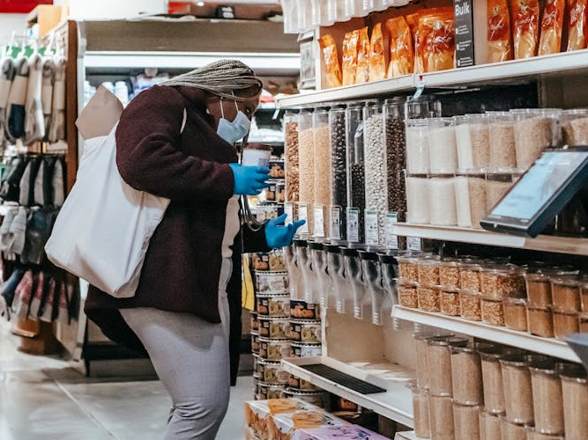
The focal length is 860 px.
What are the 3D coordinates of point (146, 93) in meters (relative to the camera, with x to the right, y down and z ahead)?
(-0.46, -0.40, 2.70)

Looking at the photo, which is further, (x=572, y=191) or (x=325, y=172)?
(x=325, y=172)

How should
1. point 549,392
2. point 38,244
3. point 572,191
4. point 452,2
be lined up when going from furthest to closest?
point 38,244 > point 452,2 > point 549,392 > point 572,191

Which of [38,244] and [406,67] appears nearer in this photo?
[406,67]

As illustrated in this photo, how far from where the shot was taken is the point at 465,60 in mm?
2605

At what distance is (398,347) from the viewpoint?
362 cm

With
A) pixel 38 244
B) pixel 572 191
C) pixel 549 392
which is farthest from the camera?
pixel 38 244

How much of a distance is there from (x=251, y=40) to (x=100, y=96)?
3.54 metres

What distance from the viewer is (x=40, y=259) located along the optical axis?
5.98m

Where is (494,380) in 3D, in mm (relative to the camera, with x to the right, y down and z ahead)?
(555, 446, 2402)

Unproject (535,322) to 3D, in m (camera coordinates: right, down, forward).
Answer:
(0.60, 0.25, 2.15)

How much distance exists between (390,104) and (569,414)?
50.5 inches

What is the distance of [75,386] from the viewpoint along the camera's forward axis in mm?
5886

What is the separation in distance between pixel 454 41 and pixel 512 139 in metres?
0.71

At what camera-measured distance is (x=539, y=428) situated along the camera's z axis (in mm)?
2214

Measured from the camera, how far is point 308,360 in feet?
12.1

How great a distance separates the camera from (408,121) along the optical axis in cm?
268

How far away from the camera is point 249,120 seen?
9.94ft

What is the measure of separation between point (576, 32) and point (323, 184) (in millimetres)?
1255

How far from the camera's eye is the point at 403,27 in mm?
3109

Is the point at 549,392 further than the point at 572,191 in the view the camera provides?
Yes

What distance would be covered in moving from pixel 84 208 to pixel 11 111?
336 centimetres

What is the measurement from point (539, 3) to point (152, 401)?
372 centimetres
